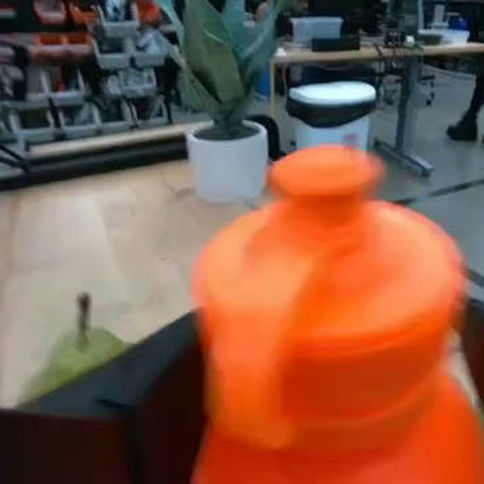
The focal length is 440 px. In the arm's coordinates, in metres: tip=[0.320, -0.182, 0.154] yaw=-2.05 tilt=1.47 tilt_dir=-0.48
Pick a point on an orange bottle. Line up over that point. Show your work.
Orange bottle: pixel (331, 277)
Spot straight below the gripper: (342, 319)
Offset right in the picture ≈ -0.004 m
Offset up in the picture ≈ -0.011 m (as if seen from straight overhead; perspective puts the point's pixel above the landing spot)
Picture right, in the arm's axes = (cos(yaw), sin(yaw)) = (cos(-2.05), sin(-2.05)) = (-0.461, -0.887)
Picture up, in the arm's axes = (-sin(yaw), cos(yaw)) = (0.887, -0.461)
Move = offset right × picture right + offset up × picture up = -0.004 × (-0.461, -0.887) + (-0.011) × (0.887, -0.461) = (-0.008, 0.009) m
New position = tip + move = (0.320, -0.182) + (-0.008, 0.009) = (0.312, -0.173) m
Length of the move = √((-0.008)² + 0.009²) = 0.012 m
Lined up before the move (within 0.02 m)? 0.012 < 0.02, so yes
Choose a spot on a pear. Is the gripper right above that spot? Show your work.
Pear: pixel (86, 347)
Spot straight below the gripper: (342, 319)
Offset right in the picture ≈ -0.131 m
Offset up in the picture ≈ 0.104 m (as if seen from straight overhead; perspective puts the point's pixel below the landing spot)
Picture right, in the arm's axes = (cos(yaw), sin(yaw)) = (cos(-2.05), sin(-2.05)) = (-0.461, -0.887)
Picture up, in the arm's axes = (-sin(yaw), cos(yaw)) = (0.887, -0.461)
Move = offset right × picture right + offset up × picture up = -0.131 × (-0.461, -0.887) + 0.104 × (0.887, -0.461) = (0.153, 0.068) m
New position = tip + move = (0.320, -0.182) + (0.153, 0.068) = (0.473, -0.114) m
Length of the move = √(0.153² + 0.068²) = 0.167 m
Lined up (within 0.02 m)? 0.167 ≥ 0.02, so no
